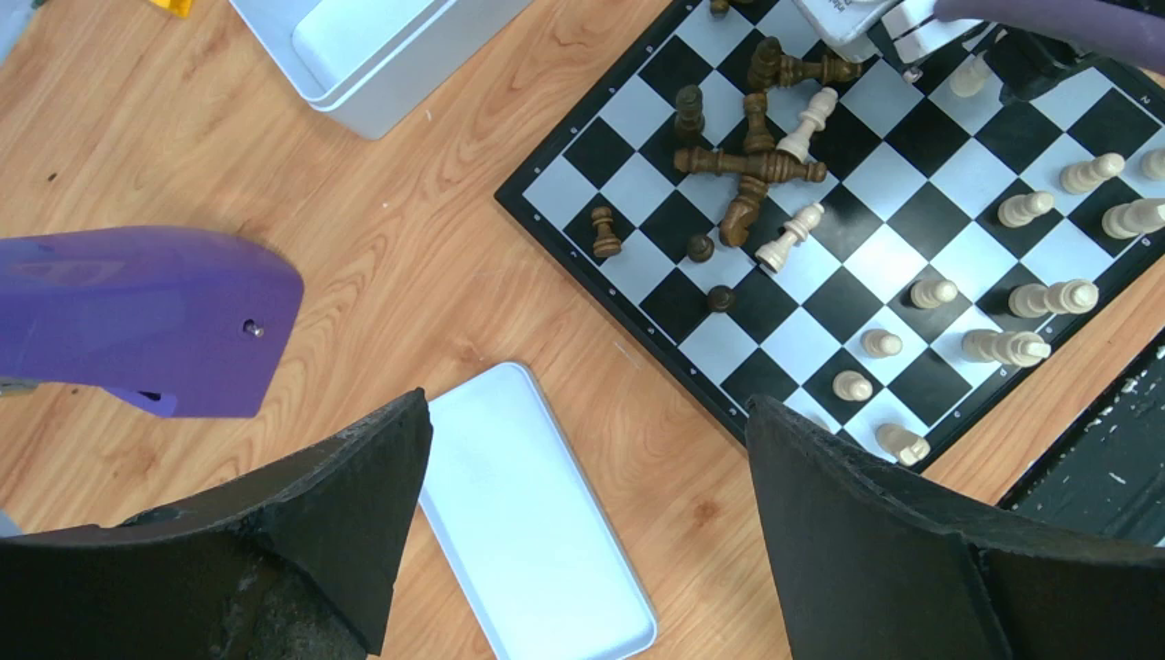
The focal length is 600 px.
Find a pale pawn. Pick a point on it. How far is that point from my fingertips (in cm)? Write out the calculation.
Where the fingertips would meet: pixel (587, 405), depth: about 14.9 cm
Pale pawn: pixel (774, 250), depth: about 31.7 cm
Forward = object depth - fingertip depth = 31.7 - 14.9 = 16.8 cm
Right of the fingertips: about 9.8 cm
Down from the fingertips: about -6.3 cm
Straight-line distance = sqrt(forward^2 + right^2 + down^2) = sqrt(16.8^2 + 9.8^2 + (-6.3)^2) = 20.4 cm
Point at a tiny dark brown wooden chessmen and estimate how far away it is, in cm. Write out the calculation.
Pixel: (609, 246)
Opposite edges: (605, 206), (607, 257)
Size in the image = sqrt((607 - 605)^2 + (257 - 206)^2) = 51 px
Physical size: about 2.9 cm
Depth = focal length * physical size / size in the image = 600 * 2.9 / 51 = 34.1 cm
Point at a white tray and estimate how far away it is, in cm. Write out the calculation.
Pixel: (536, 557)
Opposite edges: (452, 568), (593, 496)
Size in the image = sqrt((593 - 452)^2 + (568 - 496)^2) = 158 px
Physical size: about 10.2 cm
Depth = focal length * physical size / size in the image = 600 * 10.2 / 158 = 38.7 cm
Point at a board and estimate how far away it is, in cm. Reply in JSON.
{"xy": [928, 151], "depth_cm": 31.8}
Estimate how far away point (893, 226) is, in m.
0.320
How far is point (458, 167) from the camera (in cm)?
37.9
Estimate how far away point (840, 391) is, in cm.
32.1
